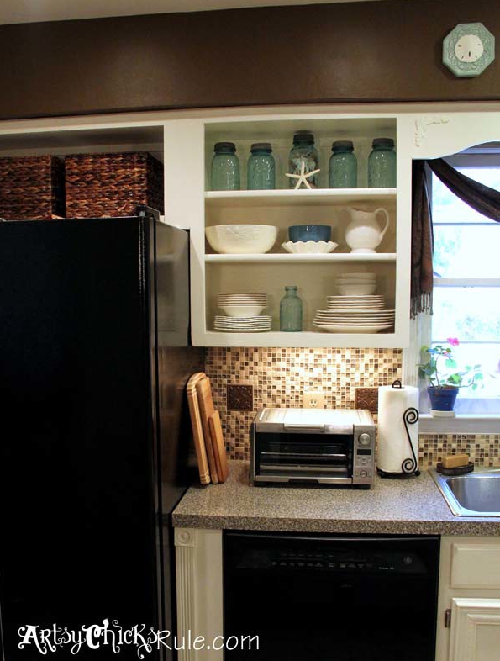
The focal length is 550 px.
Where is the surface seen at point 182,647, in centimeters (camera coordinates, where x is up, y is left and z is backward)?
(-104, 22, -182)

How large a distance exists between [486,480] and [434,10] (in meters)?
1.73

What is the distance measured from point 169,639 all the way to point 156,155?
182cm

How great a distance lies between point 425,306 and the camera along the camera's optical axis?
2171mm

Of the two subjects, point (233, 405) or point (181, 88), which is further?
point (233, 405)

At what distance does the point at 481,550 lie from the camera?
69.0 inches

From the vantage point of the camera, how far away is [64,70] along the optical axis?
2033mm

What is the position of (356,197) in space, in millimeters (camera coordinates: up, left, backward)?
(495, -396, -2061)

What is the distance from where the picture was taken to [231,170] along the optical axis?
2.11 metres

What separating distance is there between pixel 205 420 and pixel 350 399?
65 centimetres

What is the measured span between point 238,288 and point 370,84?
0.92m

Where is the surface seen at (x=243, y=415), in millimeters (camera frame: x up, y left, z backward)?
(-359, 29, -2355)

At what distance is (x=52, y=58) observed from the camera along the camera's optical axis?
2.04 metres

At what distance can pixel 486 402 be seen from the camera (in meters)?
2.35

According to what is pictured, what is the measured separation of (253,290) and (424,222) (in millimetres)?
732

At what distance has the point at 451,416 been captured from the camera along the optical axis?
7.45 feet

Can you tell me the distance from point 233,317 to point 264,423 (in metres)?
0.41

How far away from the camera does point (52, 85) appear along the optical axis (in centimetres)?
204

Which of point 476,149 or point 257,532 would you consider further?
point 476,149

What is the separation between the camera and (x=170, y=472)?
5.89ft
